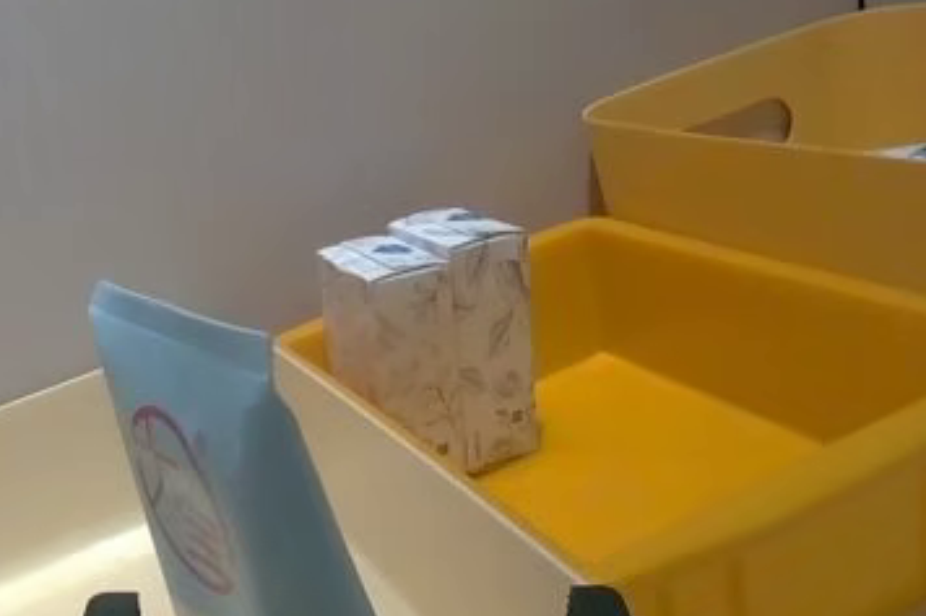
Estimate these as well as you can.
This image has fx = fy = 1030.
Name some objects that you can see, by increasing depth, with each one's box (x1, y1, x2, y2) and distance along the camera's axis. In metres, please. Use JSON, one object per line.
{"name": "small patterned box", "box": [317, 237, 460, 457], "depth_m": 0.385}
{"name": "small patterned box", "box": [390, 208, 541, 473], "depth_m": 0.400}

